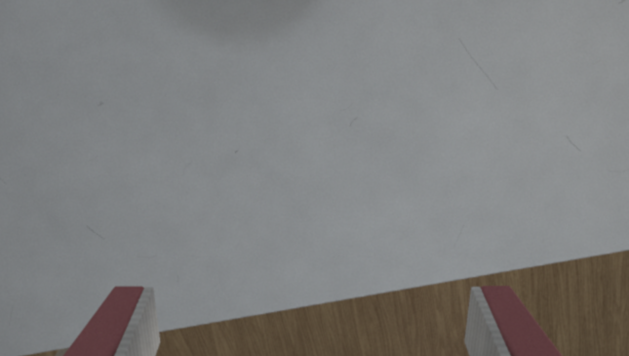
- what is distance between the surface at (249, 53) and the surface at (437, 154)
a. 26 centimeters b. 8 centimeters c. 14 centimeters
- c. 14 centimeters
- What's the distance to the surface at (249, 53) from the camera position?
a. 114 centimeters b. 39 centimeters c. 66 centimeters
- b. 39 centimeters
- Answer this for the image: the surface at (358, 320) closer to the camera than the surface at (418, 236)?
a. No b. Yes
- a. No
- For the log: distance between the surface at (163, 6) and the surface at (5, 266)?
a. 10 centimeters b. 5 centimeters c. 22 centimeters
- c. 22 centimeters
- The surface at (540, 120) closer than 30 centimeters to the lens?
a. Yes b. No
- b. No
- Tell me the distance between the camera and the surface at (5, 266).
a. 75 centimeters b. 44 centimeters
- b. 44 centimeters
